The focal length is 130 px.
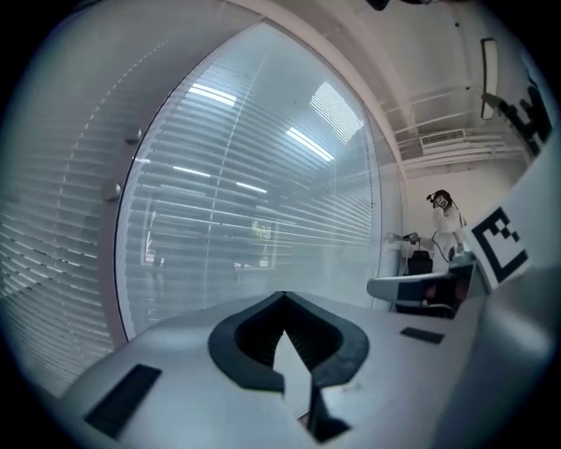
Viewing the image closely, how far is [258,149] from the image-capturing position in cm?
30.5

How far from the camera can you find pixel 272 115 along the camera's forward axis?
0.329m

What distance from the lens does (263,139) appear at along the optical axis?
314mm

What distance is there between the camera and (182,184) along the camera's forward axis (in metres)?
0.215

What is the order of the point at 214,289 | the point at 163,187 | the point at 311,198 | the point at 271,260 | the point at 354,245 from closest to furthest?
the point at 163,187 < the point at 214,289 < the point at 271,260 < the point at 311,198 < the point at 354,245

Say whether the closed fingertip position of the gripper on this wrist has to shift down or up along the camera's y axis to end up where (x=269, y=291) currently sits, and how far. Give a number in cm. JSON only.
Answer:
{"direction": "down", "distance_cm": 11.5}

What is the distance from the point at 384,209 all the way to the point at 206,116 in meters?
1.191

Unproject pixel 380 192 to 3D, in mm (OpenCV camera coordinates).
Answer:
(752, -249, 854)

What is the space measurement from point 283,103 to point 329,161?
0.270 m

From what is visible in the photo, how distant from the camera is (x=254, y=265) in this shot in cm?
29.5

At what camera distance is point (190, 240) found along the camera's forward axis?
222 millimetres

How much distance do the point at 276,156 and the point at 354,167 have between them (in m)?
0.485

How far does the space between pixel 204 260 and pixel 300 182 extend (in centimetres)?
31.9

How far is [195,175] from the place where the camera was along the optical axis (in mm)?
227

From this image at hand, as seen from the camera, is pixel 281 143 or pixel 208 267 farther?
pixel 281 143

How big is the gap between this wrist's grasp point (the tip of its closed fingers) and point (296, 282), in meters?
0.279

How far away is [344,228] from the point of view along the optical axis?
0.513 m

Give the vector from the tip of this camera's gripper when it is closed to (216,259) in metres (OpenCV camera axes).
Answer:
(-0.141, 0.015, 0.137)

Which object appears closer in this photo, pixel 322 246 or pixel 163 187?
pixel 163 187

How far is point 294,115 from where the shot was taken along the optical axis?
0.378 m

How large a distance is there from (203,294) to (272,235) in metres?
0.201

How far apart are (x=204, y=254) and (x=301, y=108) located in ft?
1.887

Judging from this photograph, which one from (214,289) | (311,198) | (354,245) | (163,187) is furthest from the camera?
(354,245)

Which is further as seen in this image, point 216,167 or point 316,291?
point 316,291

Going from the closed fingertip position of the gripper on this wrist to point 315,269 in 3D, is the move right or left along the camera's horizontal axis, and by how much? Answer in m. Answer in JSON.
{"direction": "right", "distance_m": 0.099}

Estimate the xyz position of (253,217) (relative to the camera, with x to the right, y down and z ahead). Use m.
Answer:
(-0.064, -0.017, 0.298)

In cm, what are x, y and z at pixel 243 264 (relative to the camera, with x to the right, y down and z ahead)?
(-8.5, 8.7, 28.0)
